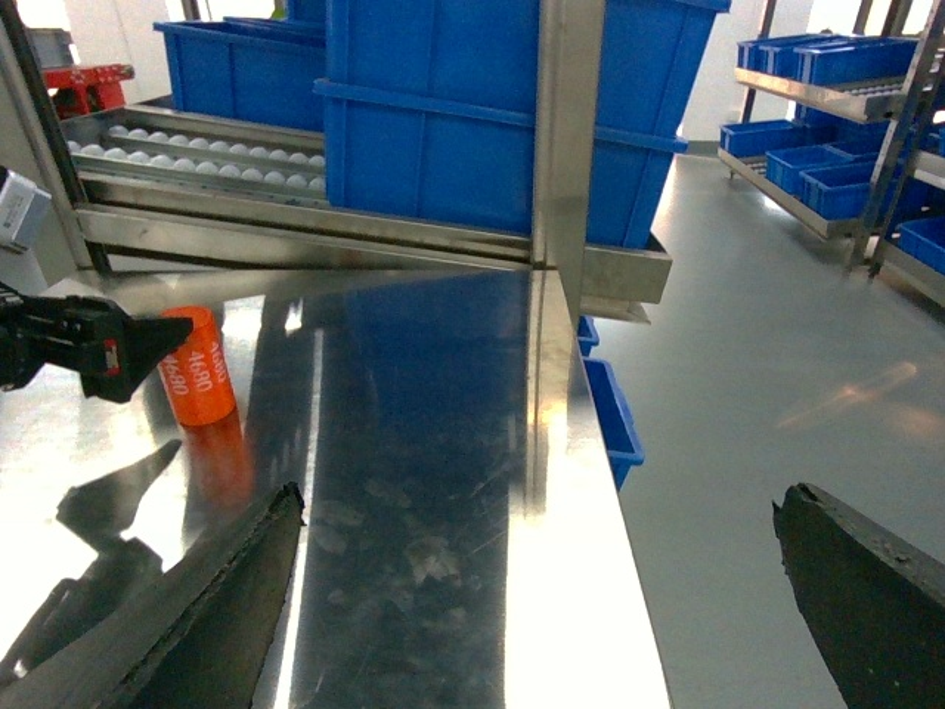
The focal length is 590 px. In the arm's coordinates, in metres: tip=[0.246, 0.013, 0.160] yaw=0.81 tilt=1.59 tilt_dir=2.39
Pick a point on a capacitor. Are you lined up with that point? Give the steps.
Capacitor: at (197, 384)
Spot straight below the gripper: below the image
Offset right in the image ≈ -0.230 m
Offset up in the image ≈ 0.298 m
Image right, in the arm's axes = (cos(yaw), sin(yaw)) = (cos(0.81), sin(0.81)) = (0.689, 0.724)
Image up, in the arm's axes = (-sin(yaw), cos(yaw)) = (-0.724, 0.689)
Move = offset right × image right + offset up × image up = -0.230 × (0.689, 0.724) + 0.298 × (-0.724, 0.689) = (-0.374, 0.039) m
Target = tip + move = (0.246, 0.013) + (-0.374, 0.039) = (-0.128, 0.052) m
Distance to move = √((-0.374)² + 0.039²) = 0.376 m
Lined up (within 0.02 m)? 0.376 ≥ 0.02, so no
